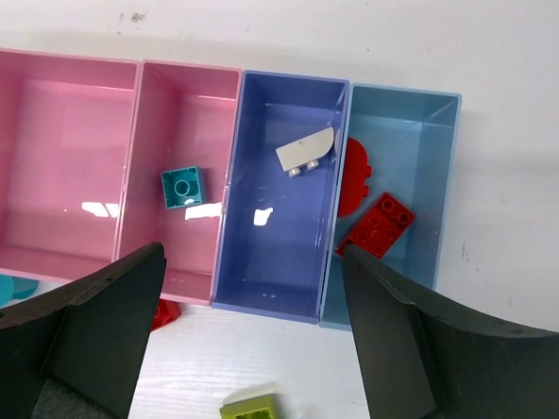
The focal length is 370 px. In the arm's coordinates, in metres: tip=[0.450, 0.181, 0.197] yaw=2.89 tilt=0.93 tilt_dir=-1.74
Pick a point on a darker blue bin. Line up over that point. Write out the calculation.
Darker blue bin: pixel (278, 222)
Where the gripper would land: (282, 237)
Offset right in the image ≈ -0.004 m
Offset up in the image ≈ 0.013 m
Image right, in the arm's axes = (cos(yaw), sin(yaw)) = (cos(2.89), sin(2.89)) = (-0.969, 0.249)
Image up, in the arm's axes = (-sin(yaw), cos(yaw)) = (-0.249, -0.969)
Move = offset right × image right + offset up × image up = -0.004 × (-0.969, 0.249) + 0.013 × (-0.249, -0.969) = (0.001, -0.014) m
Goal = tip + move = (0.450, 0.181) + (0.001, -0.014) = (0.451, 0.167) m
Length of the move = √(0.001² + (-0.014)²) = 0.014 m
Already lined up (within 0.02 m)? 0.014 < 0.02, so yes
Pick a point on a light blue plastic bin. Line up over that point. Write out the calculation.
Light blue plastic bin: pixel (405, 127)
Where the gripper would land: (282, 237)
Offset right in the image ≈ 0.104 m
Offset up in the image ≈ 0.094 m
Image right, in the arm's axes = (cos(yaw), sin(yaw)) = (cos(2.89), sin(2.89)) = (-0.969, 0.249)
Image up, in the arm's axes = (-sin(yaw), cos(yaw)) = (-0.249, -0.969)
Move = offset right × image right + offset up × image up = 0.104 × (-0.969, 0.249) + 0.094 × (-0.249, -0.969) = (-0.124, -0.065) m
Goal = tip + move = (0.450, 0.181) + (-0.124, -0.065) = (0.326, 0.116) m
Length of the move = √((-0.124)² + (-0.065)²) = 0.140 m
Already lined up (within 0.02 m)? 0.140 ≥ 0.02, so no
